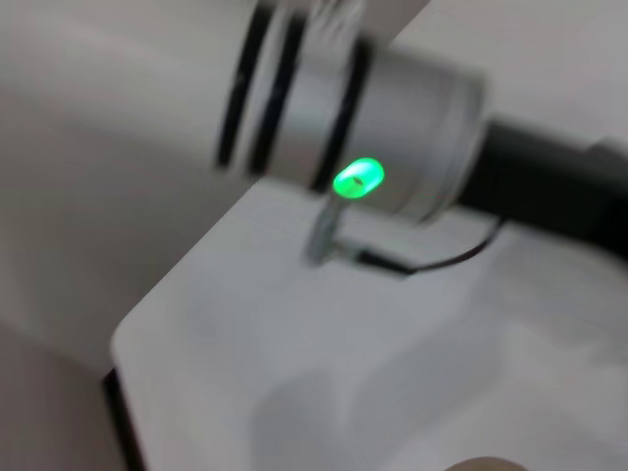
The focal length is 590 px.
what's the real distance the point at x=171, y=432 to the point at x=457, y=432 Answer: 10.7 inches
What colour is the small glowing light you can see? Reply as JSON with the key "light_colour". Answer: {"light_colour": "green"}
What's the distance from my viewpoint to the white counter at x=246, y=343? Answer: 21.3 inches
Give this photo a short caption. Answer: Blurry robotic hardware above a white surface
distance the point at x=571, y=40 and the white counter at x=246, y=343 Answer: 15.4 inches
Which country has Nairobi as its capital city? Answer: Nairobi is the capital of Kenya.
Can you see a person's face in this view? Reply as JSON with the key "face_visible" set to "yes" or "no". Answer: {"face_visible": "no"}
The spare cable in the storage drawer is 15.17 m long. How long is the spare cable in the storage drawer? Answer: The spare cable is 15.17 m long.
